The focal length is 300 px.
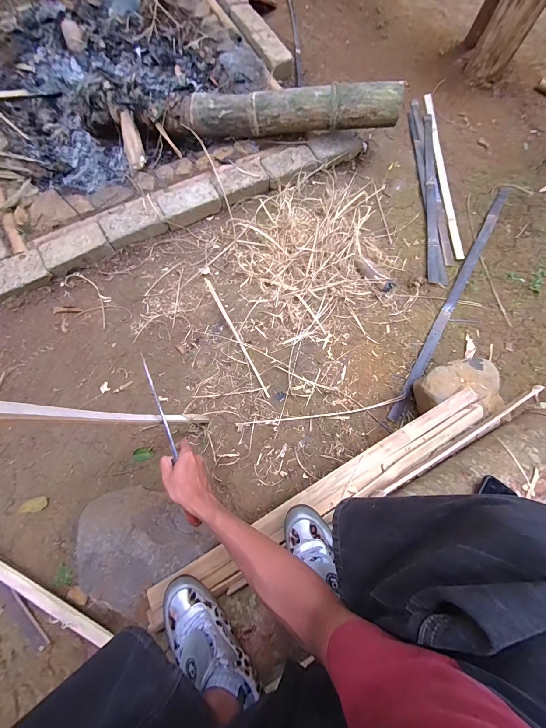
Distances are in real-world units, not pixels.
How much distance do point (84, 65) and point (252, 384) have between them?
1.533m

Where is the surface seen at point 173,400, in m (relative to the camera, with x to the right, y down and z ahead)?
(-0.314, 0.113, 0.929)

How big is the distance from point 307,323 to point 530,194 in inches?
43.68

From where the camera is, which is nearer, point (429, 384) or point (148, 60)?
point (429, 384)

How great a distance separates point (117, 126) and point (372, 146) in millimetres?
1028

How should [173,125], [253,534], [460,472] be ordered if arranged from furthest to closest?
[173,125] > [460,472] > [253,534]

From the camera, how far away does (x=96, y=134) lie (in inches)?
48.14

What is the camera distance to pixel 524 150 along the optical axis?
1.284m

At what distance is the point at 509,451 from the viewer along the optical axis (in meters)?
0.659

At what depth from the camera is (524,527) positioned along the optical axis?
0.231 metres

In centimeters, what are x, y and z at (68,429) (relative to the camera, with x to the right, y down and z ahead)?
(-61.4, 19.6, 88.7)

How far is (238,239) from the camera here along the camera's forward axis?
1.095 meters

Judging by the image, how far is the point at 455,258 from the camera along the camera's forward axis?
3.651ft

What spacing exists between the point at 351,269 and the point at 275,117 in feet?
2.046

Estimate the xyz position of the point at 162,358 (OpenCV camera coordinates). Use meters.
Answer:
(-0.360, -0.019, 0.966)

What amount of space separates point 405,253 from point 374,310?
0.927 ft

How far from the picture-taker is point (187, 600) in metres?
0.543

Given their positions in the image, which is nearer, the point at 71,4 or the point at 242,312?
the point at 242,312

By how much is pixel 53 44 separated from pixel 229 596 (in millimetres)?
2201

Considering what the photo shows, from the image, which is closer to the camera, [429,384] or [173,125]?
[429,384]

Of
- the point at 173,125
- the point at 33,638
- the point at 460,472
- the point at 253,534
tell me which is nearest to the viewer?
the point at 253,534

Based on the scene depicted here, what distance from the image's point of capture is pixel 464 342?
0.997 m

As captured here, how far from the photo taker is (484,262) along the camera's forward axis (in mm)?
1115
